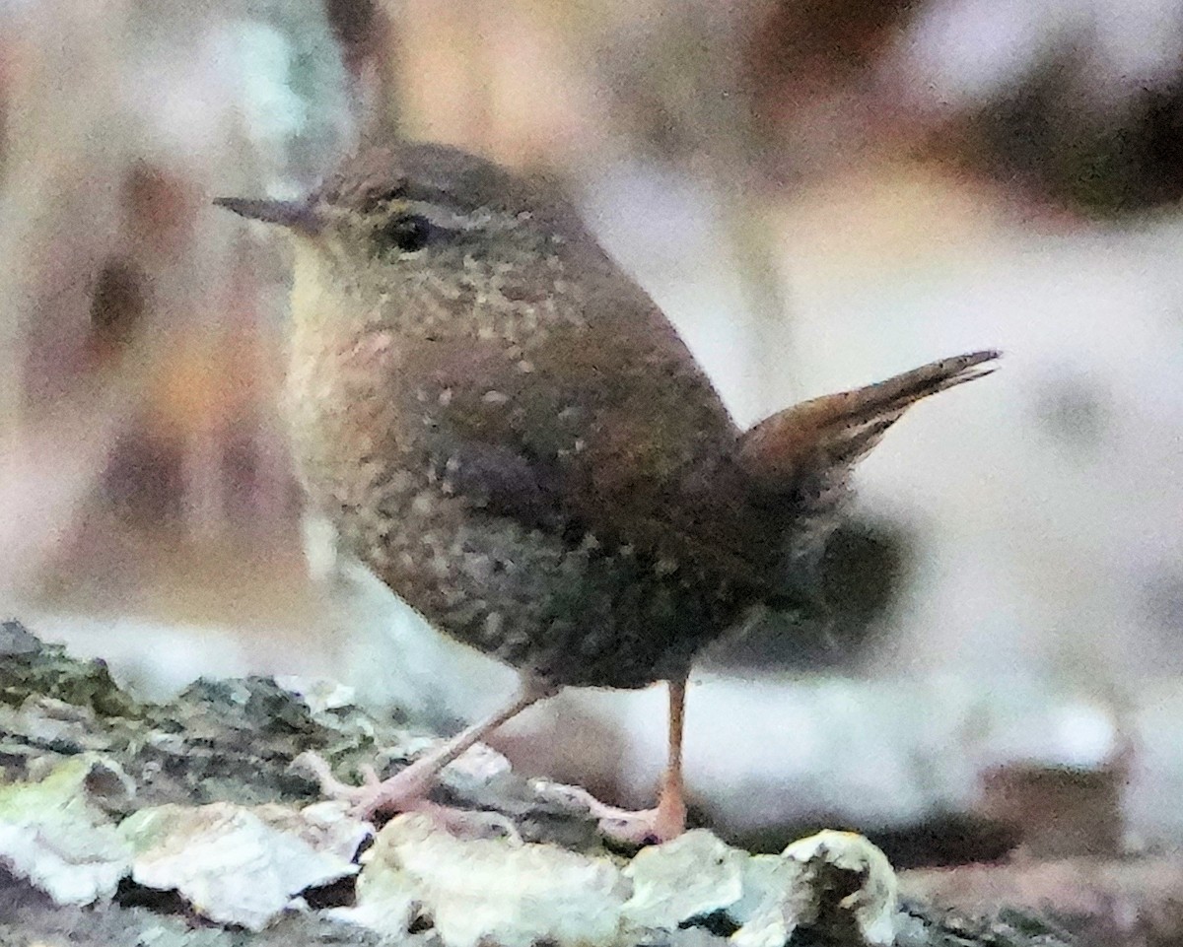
Estimate the camera's range to the small brown bird near column 543, row 439.
That's 203 millimetres.
